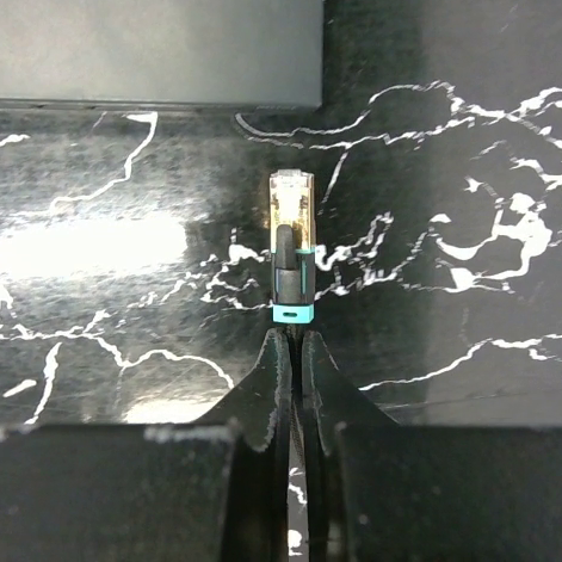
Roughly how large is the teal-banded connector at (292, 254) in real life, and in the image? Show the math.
Physical span: about 4.3 cm
Opposite edges: (290, 169), (295, 322)
Apparent span = sqrt((295 - 290)^2 + (322 - 169)^2) = 153 px
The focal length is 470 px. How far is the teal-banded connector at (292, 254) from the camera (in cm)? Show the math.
Distance from the camera = focal length * physical span / apparent span = 470 * 4.3 / 153 = 13.2 cm
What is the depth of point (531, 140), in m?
0.163
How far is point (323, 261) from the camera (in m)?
0.164
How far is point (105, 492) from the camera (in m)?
0.031
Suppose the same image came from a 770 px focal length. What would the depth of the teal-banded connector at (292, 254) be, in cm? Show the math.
Distance from the camera = focal length * physical span / apparent span = 770 * 4.3 / 153 = 21.6 cm
